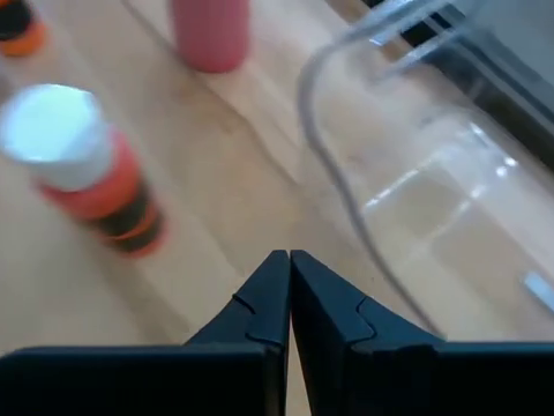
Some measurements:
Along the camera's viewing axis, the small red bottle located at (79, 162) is 10.7cm out.
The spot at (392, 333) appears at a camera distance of 6.3cm.
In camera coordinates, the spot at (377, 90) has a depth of 24.2cm.
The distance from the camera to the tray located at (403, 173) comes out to 22.1cm.
